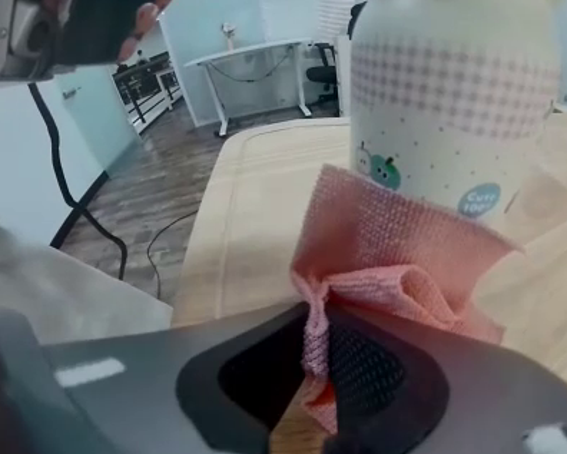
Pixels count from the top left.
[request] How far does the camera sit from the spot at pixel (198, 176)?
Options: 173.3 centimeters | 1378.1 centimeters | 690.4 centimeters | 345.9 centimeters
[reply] 173.3 centimeters
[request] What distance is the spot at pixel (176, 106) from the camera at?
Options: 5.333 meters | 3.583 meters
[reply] 3.583 meters
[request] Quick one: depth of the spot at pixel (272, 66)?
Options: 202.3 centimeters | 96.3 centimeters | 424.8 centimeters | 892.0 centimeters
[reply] 202.3 centimeters
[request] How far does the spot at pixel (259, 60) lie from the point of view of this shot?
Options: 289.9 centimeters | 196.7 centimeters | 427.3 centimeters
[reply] 196.7 centimeters
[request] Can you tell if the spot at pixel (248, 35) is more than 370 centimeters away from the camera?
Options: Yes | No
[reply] No
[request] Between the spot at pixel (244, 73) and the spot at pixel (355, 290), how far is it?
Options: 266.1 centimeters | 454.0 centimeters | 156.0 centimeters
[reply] 266.1 centimeters
